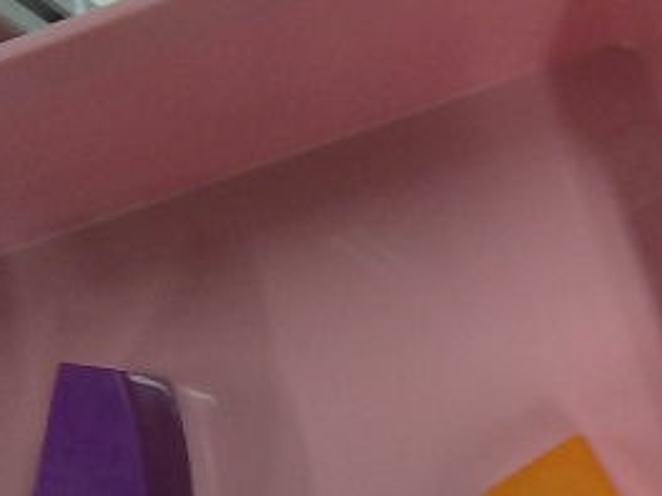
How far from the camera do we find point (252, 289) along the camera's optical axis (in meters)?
0.356

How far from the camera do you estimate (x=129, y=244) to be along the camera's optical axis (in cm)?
37.2

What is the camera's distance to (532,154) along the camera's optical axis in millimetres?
335

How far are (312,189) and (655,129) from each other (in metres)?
0.104

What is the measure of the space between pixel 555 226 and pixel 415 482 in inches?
3.29

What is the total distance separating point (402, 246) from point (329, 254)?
23mm

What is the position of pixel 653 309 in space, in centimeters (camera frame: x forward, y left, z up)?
(31.6, -9.0, -1.7)

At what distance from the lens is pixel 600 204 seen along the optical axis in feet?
1.071

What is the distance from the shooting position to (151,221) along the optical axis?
1.218ft

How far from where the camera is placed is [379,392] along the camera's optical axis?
1.106 ft

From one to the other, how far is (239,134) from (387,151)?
0.045 metres

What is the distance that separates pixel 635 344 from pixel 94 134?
0.158 metres

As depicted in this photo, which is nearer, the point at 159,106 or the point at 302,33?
the point at 302,33

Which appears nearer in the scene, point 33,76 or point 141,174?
point 33,76

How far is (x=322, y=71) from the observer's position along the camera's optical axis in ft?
1.027

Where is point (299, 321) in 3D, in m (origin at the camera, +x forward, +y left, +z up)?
(0.349, 0.009, -0.022)

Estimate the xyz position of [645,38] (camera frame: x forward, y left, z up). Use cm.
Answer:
(32.1, -8.9, 5.9)

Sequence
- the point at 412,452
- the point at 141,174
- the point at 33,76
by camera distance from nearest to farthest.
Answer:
the point at 33,76 → the point at 412,452 → the point at 141,174

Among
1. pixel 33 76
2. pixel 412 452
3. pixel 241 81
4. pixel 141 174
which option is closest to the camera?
pixel 33 76

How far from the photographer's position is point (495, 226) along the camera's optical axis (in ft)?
1.099

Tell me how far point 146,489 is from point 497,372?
10.2cm

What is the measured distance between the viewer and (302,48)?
0.299m

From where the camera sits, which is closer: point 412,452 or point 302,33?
point 302,33
